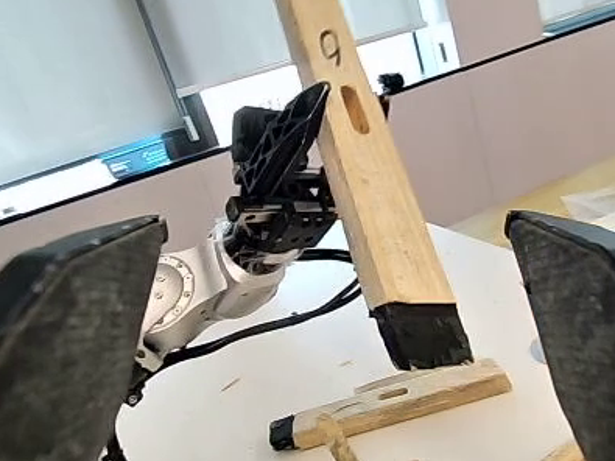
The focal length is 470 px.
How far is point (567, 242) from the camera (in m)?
0.079
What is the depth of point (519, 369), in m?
0.490
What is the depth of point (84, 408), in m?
0.072
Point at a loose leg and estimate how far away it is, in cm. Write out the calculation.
Location: (390, 402)
Edge pixels: (269, 436), (502, 369)
Span in the image = sqrt((502 - 269)^2 + (436 - 369)^2) = 242 px
Real span ≈ 24.8 cm
Depth = focal length * real span / span in the image = 470 * 24.8 / 242 = 48.2 cm
